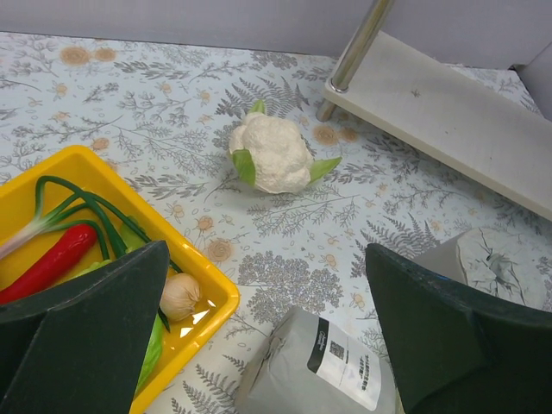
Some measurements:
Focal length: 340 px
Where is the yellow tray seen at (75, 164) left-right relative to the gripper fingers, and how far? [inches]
8.1 inches to the left
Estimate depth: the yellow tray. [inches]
14.1 inches
